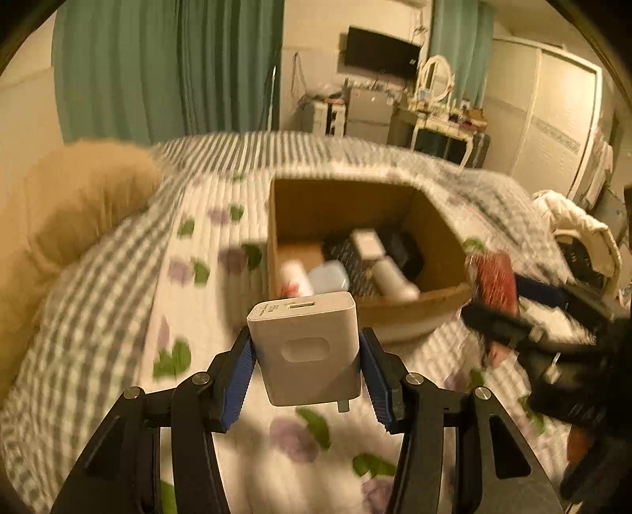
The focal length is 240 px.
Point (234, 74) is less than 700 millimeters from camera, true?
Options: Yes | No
No
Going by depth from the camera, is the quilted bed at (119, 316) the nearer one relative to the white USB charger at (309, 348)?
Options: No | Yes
No
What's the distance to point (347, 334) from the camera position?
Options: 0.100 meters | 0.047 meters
0.100 meters
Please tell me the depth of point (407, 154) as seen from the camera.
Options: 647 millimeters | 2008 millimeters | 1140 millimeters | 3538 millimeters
647 millimeters
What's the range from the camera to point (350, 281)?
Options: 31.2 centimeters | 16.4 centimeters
31.2 centimeters
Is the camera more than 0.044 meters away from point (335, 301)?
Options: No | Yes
Yes
